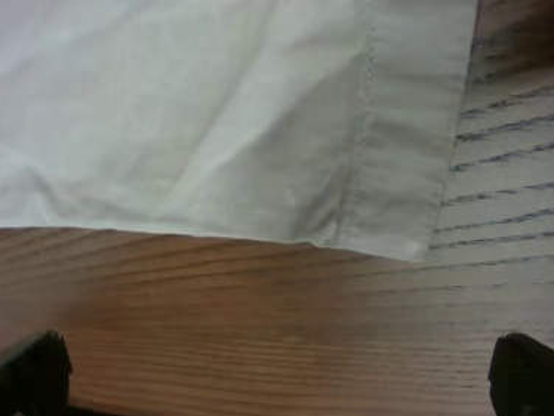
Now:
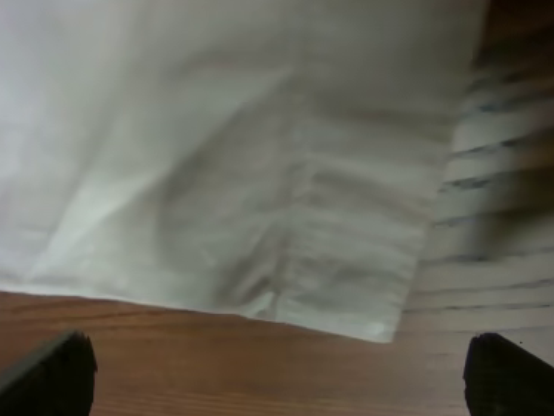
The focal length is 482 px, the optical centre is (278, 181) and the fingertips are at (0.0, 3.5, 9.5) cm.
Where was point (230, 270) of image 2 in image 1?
[306, 206]
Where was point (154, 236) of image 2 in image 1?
[253, 179]
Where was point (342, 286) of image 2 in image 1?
[388, 213]
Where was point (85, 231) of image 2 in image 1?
[201, 178]
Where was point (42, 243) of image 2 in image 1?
[167, 189]
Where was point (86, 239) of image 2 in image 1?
[201, 184]
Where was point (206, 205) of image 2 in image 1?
[293, 152]
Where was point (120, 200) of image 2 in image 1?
[231, 152]
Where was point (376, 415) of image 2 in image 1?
[407, 355]
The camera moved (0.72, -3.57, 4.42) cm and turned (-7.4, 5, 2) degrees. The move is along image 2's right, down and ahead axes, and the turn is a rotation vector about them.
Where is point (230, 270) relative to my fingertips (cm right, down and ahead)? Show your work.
Match in image 1: (306, 206)
Lens distortion: small
Corrected for the turn = (306, 206) rotated by (7.4, -5, -2) degrees = (264, 143)
Disparity in y = 143 - 270 = -127 px
Pixels from centre = 143 - 181 = -38 px
Depth = (focal length * move down - pixels from centre * move ahead) / disparity = (482 * (-3.57) - (-38) * 4.42) / (-127) = (-1720.74 - (-167.96)) / (-127) = -1552.78 / (-127) = 12.2 cm
Right of the camera = (x - centre x) * depth / focal length = (230 - 278) * 12.2 / 482 = -1.2 cm
Down from the camera = (y - centre y) * depth / focal length = (270 - 181) * 12.2 / 482 = 2.3 cm
Offset = (right, down, depth) - fingertips = (-1.2, 2.3, 12.2) - (0.0, 3.5, 9.5) = (-1.2, -1.2, 2.7) cm
Between the fingers? no
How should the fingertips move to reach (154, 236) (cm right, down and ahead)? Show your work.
Match in image 1: (253, 179)
Lens distortion: small
Corrected for the turn = (253, 179) rotated by (7.4, -5, -2) degrees = (209, 118)
Disparity in y = 118 - 236 = -118 px
Pixels from centre = 118 - 181 = -63 px
Depth = (focal length * move down - pixels from centre * move ahead) / disparity = (482 * (-3.57) - (-63) * 4.42) / (-118) = (-1720.74 - (-278.46)) / (-118) = -1442.28 / (-118) = 12.2 cm
Right of the camera = (x - centre x) * depth / focal length = (154 - 278) * 12.2 / 482 = -3.1 cm
Down from the camera = (y - centre y) * depth / focal length = (236 - 181) * 12.2 / 482 = 1.4 cm
Offset = (right, down, depth) - fingertips = (-3.1, 1.4, 12.2) - (0.0, 3.5, 9.5) = (-3.1, -2.1, 2.7) cm
Between the fingers? no
